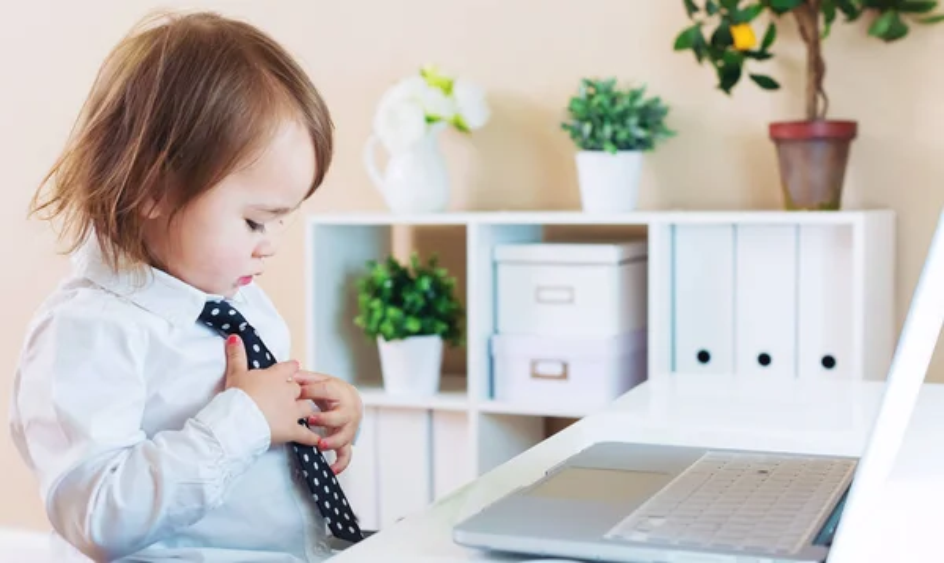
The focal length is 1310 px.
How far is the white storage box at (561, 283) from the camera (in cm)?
251.6
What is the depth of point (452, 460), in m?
2.633
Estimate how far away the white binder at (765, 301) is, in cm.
241.4
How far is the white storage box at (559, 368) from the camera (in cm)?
250.4
